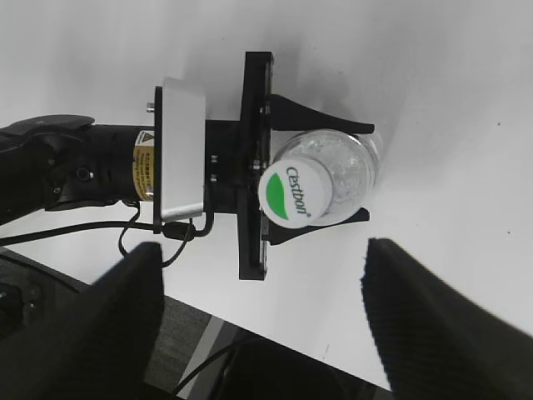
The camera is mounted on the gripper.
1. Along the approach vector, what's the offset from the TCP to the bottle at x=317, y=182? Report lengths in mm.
I'd say 57 millimeters.
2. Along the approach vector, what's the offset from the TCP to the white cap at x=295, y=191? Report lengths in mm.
I'd say 57 millimeters.
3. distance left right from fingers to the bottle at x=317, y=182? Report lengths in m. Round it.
Should be 0.02 meters to the right.
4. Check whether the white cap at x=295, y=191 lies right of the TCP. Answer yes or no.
Yes.
